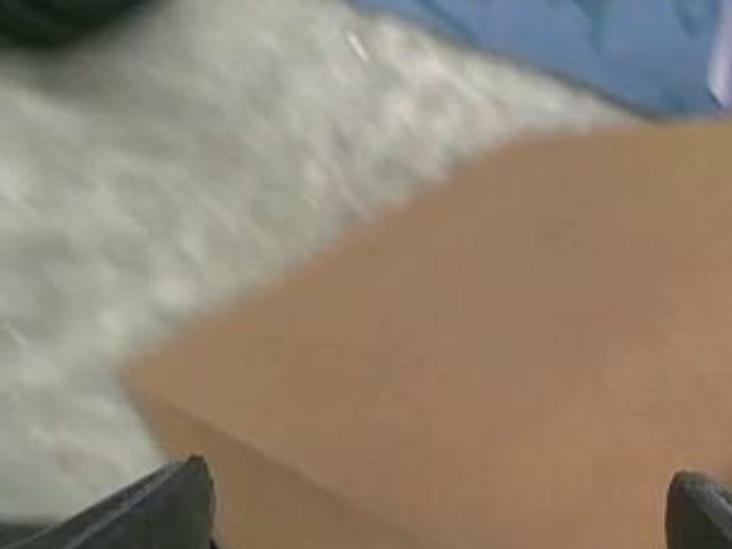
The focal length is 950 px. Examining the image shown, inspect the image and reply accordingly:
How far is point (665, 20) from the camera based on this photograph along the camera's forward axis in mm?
599

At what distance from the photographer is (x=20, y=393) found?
43.0 centimetres

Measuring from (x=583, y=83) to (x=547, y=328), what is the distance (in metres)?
0.319

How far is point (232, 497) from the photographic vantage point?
0.363m

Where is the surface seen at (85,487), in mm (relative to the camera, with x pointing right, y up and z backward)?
(-129, -99, -444)

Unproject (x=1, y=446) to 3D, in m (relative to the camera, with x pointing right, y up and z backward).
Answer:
(-0.159, -0.076, -0.426)

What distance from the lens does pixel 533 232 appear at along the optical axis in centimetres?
37.2

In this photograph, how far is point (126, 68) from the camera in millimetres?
447

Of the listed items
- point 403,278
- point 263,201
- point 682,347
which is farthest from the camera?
point 263,201

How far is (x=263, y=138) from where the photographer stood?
1.570 feet

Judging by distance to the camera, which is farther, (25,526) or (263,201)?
(263,201)

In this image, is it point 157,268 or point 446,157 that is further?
point 446,157

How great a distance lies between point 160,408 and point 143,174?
0.114 m

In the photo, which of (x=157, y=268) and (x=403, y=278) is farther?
(x=157, y=268)

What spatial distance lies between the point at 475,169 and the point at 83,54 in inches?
7.73

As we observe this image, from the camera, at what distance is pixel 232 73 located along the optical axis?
1.542 feet

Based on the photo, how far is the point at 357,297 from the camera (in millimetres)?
390

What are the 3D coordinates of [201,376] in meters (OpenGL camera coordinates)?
(-0.065, -0.042, -0.385)

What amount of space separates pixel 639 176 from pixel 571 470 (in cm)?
19.1

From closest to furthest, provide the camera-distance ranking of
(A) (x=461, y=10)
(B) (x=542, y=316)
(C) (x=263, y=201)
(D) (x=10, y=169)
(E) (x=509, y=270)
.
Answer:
(B) (x=542, y=316)
(E) (x=509, y=270)
(D) (x=10, y=169)
(C) (x=263, y=201)
(A) (x=461, y=10)

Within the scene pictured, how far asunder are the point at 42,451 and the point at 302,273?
0.143 metres

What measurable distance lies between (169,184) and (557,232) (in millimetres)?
192

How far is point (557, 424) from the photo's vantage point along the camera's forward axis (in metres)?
0.239
